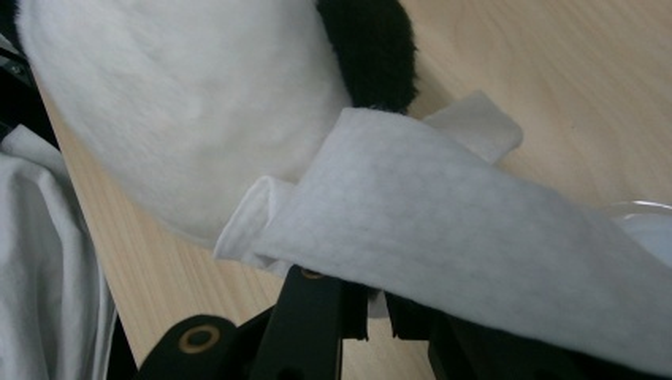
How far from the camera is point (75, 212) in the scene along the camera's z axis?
11.48 inches

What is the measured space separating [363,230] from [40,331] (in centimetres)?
31.2

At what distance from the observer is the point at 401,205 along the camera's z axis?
0.074 meters

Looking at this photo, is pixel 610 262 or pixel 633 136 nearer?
pixel 610 262

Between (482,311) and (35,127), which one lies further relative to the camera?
(35,127)

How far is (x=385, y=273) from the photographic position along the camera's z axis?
0.071m

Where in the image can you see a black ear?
[368,48]

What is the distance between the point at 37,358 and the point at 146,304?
144 millimetres

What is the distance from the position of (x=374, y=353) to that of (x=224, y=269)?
0.088 m

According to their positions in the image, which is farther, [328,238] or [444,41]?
[444,41]

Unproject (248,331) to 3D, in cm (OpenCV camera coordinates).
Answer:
(-1.6, 2.6, 6.3)

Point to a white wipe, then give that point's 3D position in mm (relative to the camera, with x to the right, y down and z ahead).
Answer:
(442, 214), at (22, 5, 70)

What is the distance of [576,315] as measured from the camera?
5.8 cm

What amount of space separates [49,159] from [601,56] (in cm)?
42.2

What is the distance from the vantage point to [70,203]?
0.293 m

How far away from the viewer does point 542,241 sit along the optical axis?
6.4 centimetres

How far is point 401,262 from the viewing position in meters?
0.071

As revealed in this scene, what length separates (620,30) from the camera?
161 millimetres

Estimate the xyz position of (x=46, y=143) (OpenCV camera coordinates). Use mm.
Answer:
(-278, -45, 328)
